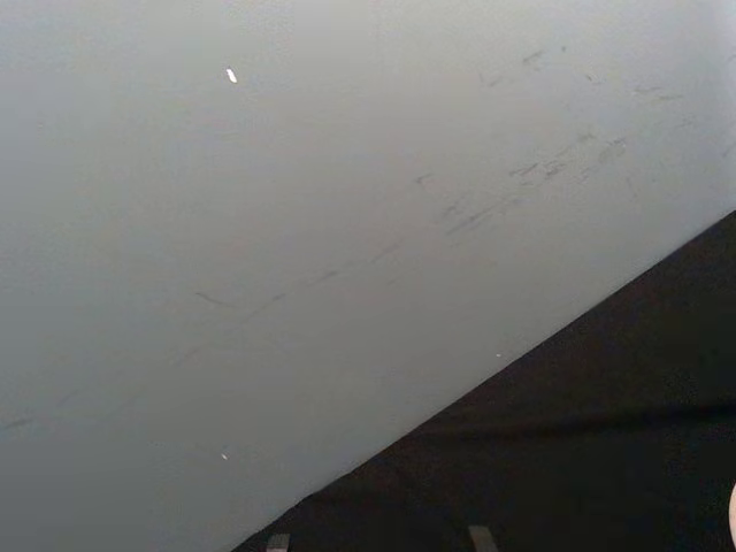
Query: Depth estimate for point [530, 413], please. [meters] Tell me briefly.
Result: The distance between the lens and point [530, 413] is 0.421 m.
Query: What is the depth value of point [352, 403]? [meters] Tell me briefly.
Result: The camera sees point [352, 403] at a depth of 0.448 m.
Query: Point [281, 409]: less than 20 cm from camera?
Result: no
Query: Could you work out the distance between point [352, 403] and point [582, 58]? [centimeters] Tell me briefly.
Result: The actual distance between point [352, 403] and point [582, 58] is close to 42.3 cm.
